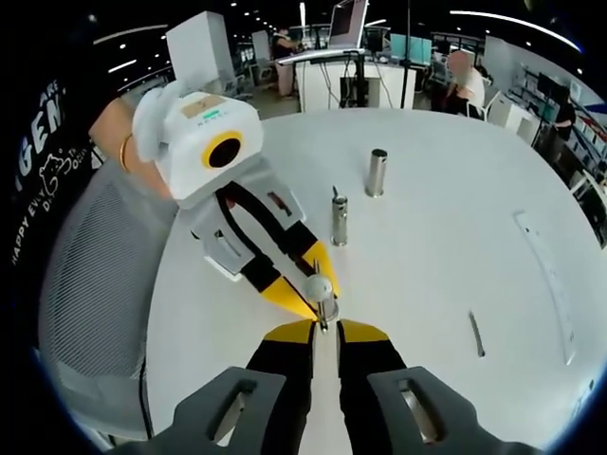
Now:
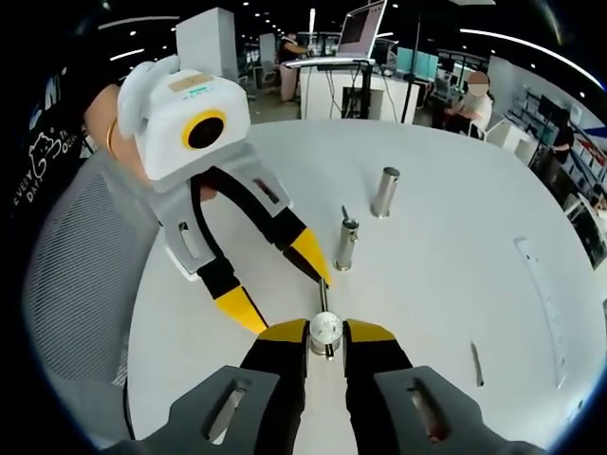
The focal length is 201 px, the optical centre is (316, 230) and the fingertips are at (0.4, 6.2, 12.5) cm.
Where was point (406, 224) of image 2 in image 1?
[401, 202]
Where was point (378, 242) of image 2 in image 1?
[373, 219]
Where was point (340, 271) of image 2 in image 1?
[337, 247]
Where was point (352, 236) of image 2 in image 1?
[341, 211]
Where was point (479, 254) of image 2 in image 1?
[476, 228]
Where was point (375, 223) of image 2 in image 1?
[369, 202]
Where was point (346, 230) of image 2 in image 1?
[336, 207]
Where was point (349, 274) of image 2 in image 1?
[346, 249]
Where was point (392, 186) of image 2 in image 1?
[382, 166]
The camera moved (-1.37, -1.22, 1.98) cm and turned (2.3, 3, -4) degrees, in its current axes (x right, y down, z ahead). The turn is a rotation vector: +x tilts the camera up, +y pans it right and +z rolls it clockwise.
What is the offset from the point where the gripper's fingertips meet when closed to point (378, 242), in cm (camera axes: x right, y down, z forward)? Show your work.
Match in image 1: (373, 219)
Lens distortion: small
Without the rotation = (373, 219) rotated by (-2.3, -3, 4) degrees = (362, 231)
Shift in x = 362 - 378 = -16 px
Pixels from centre = 362 - 316 = 46 px
Depth = (focal length * move right - pixels from centre * move ahead) / shift = (201 * (-1.37) - 46 * 1.98) / (-16) = (-275.37 - 91.08) / (-16) = -366.45 / (-16) = 22.9 cm
Right of the camera ≈ 7.4 cm
Down from the camera ≈ 1.3 cm
From the fingertips = (right, down, depth) - fingertips = (7.4, 1.3, 22.9) - (0.4, 6.2, 12.5) = (7.0, -4.9, 10.4) cm
Would the fingertips close on that exact spot? no
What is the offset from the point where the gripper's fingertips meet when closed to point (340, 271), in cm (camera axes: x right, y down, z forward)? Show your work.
Match in image 1: (337, 247)
Lens distortion: small
Without the rotation = (337, 247) rotated by (-2.3, -3, 4) degrees = (325, 256)
Shift in x = 325 - 340 = -15 px
Pixels from centre = 325 - 316 = 9 px
Depth = (focal length * move right - pixels from centre * move ahead) / shift = (201 * (-1.37) - 9 * 1.98) / (-15) = (-275.37 - 17.82) / (-15) = -293.19 / (-15) = 19.5 cm
Right of the camera = (x - centre x) * depth / focal length = (340 - 316) * 19.5 / 201 = 2.3 cm
Down from the camera = (y - centre y) * depth / focal length = (271 - 230) * 19.5 / 201 = 4.0 cm
From the fingertips = (right, down, depth) - fingertips = (2.3, 4.0, 19.5) - (0.4, 6.2, 12.5) = (1.9, -2.2, 7.0) cm
Would the fingertips close on that exact spot? no
